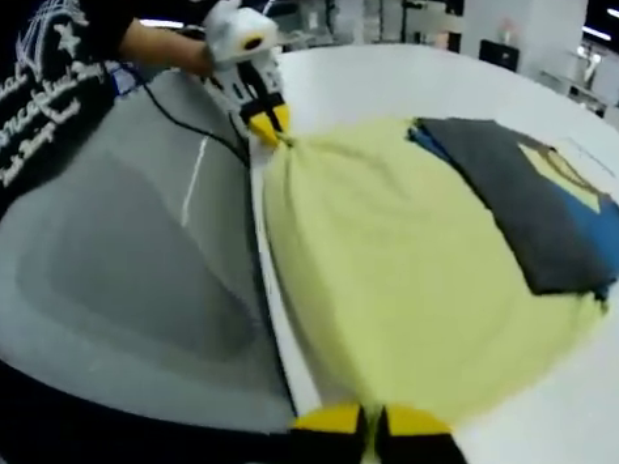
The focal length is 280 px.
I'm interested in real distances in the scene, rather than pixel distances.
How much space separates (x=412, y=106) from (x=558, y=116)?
422 millimetres

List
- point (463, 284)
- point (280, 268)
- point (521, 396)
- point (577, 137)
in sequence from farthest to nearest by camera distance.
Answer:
point (577, 137)
point (280, 268)
point (463, 284)
point (521, 396)

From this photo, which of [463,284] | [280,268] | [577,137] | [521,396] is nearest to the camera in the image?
[521,396]

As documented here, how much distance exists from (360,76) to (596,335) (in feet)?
2.41

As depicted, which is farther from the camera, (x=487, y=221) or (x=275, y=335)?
(x=487, y=221)

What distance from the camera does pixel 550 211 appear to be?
0.629ft

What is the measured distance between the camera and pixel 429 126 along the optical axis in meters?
0.32

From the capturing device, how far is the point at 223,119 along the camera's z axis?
380mm

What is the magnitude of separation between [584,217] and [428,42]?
6.04m

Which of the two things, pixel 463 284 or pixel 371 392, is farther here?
pixel 463 284

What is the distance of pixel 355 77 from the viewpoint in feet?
2.09

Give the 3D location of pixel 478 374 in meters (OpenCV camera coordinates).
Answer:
(0.083, 0.071, 0.105)

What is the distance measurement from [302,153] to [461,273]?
0.21m

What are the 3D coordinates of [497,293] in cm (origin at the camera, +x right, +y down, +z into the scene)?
(11.7, 3.6, 13.9)

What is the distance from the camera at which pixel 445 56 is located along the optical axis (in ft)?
3.40

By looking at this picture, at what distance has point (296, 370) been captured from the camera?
0.465 feet

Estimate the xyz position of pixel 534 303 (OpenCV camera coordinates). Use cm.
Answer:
(14.6, 4.3, 13.1)

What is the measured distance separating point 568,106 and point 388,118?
772mm

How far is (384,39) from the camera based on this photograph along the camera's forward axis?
186.35 inches

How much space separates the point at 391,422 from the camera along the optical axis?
3.06 inches

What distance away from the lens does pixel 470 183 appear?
0.24 metres

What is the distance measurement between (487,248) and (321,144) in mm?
217

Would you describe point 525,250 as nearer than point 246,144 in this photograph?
Yes
